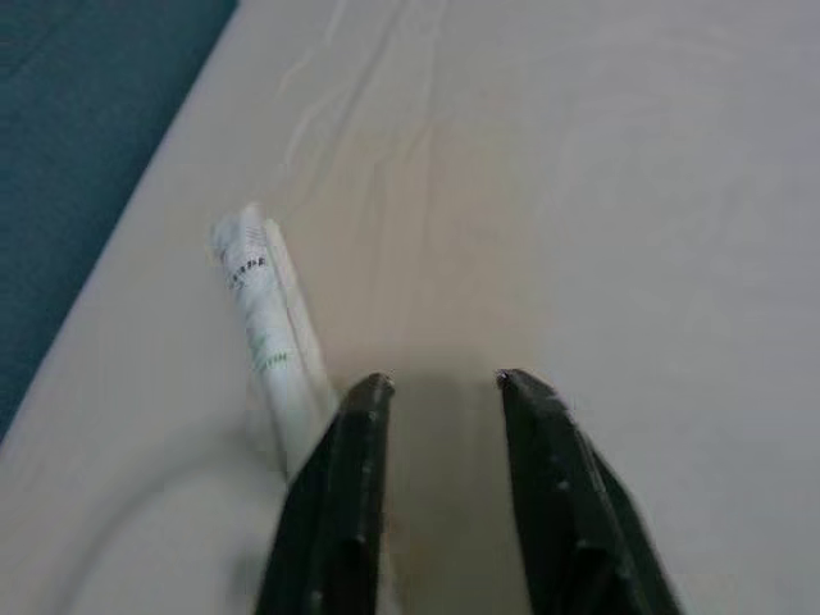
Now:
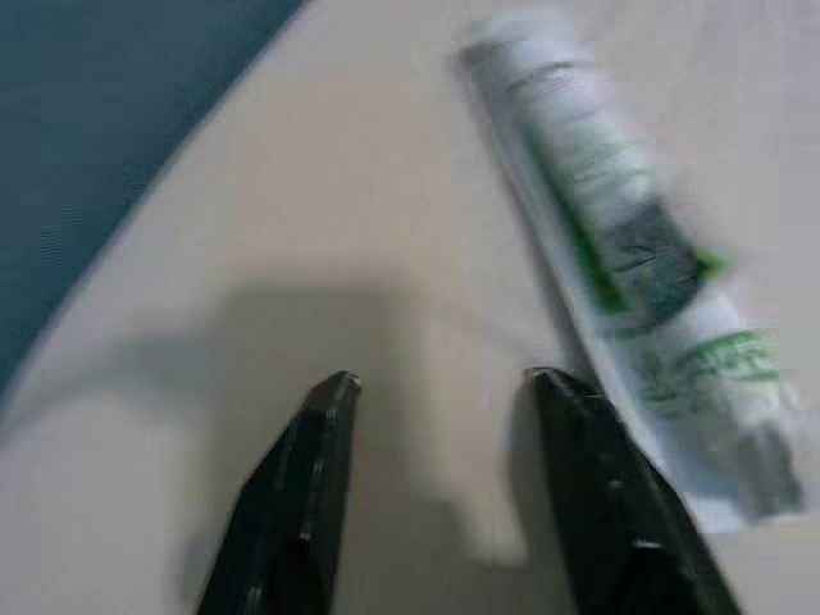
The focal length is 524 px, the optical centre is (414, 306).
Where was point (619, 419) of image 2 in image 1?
on the gripper
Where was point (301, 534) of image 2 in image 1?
on the gripper
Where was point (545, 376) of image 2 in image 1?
on the gripper
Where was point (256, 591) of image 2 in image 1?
on the gripper
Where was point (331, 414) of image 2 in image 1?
on the gripper
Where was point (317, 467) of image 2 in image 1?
on the gripper
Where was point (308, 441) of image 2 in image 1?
on the gripper
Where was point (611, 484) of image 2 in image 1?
on the gripper
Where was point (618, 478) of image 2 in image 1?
on the gripper
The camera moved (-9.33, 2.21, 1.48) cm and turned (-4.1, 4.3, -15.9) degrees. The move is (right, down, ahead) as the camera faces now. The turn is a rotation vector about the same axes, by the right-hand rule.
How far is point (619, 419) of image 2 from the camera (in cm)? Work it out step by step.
In image 1: it moves with the camera, so can't triangulate
Depth ≈ 8.3 cm
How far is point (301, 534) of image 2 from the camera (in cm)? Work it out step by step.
In image 1: it moves with the camera, so can't triangulate
Depth ≈ 6.7 cm
